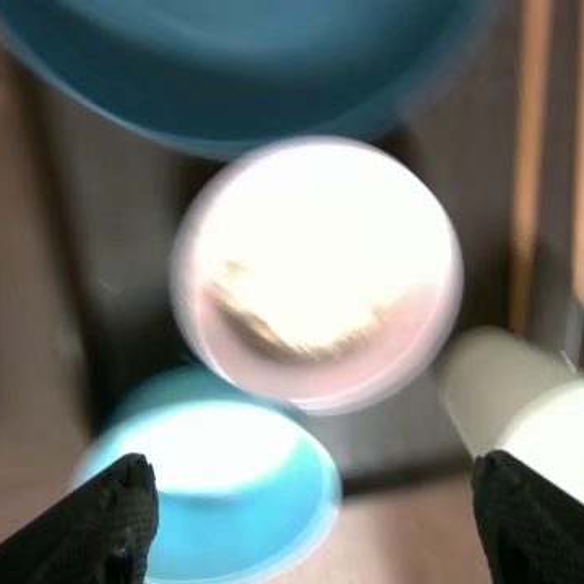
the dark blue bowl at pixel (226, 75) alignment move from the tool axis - left by 0.036 m; up by 0.057 m
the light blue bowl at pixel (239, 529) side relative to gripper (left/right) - left
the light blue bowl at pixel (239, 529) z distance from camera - 0.288 m
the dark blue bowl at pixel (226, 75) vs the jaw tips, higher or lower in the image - higher
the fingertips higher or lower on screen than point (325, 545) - higher
